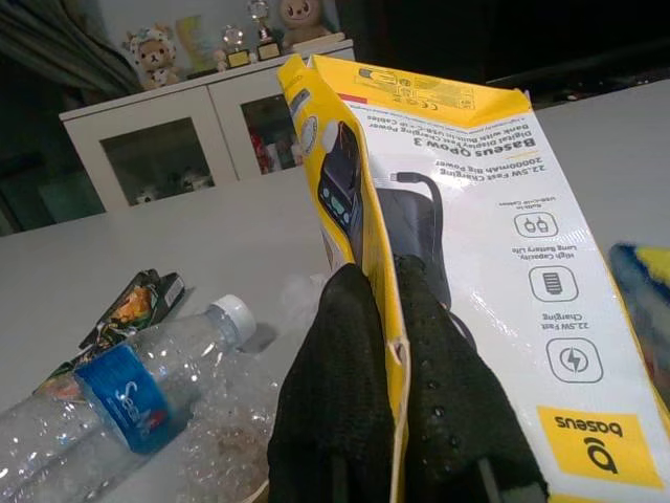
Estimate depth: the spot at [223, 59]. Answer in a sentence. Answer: I'd say 1.222 metres.
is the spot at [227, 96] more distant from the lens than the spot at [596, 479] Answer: yes
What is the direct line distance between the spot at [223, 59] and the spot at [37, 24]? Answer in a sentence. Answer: I get 0.514 metres.
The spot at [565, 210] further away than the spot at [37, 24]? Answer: no
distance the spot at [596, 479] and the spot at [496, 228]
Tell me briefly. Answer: Around 0.075 metres.
